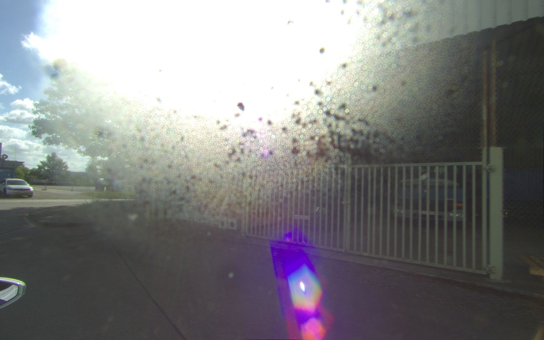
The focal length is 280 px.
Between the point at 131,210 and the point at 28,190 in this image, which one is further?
the point at 28,190

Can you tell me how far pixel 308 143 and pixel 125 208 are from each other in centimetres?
1282

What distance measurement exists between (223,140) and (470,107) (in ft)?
35.7

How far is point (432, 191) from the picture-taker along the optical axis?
4.95 metres

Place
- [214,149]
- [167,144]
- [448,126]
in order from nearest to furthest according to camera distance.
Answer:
[167,144] < [214,149] < [448,126]

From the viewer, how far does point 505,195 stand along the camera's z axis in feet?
14.5

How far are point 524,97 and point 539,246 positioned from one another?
5870mm

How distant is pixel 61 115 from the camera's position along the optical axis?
16336 mm

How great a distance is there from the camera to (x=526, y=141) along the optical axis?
14.8m

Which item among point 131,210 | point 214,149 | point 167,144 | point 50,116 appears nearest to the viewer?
point 131,210

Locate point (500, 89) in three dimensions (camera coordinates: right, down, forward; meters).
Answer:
(3.66, -1.32, 4.47)

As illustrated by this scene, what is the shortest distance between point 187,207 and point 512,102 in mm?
12965

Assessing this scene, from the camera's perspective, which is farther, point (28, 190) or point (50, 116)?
point (28, 190)

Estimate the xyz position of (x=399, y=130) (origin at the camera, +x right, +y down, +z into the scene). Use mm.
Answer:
(6997, -2371, 15272)

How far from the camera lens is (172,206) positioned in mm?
10818

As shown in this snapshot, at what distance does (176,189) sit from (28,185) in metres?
23.2

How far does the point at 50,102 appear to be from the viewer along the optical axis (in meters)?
16.6

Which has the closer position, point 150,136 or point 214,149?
point 150,136

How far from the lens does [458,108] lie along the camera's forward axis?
11.8m

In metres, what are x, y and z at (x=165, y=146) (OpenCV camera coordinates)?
(-4.25, -1.10, 11.04)

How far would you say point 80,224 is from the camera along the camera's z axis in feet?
29.4

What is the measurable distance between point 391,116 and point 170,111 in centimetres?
1000

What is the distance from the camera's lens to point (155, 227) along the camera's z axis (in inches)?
339
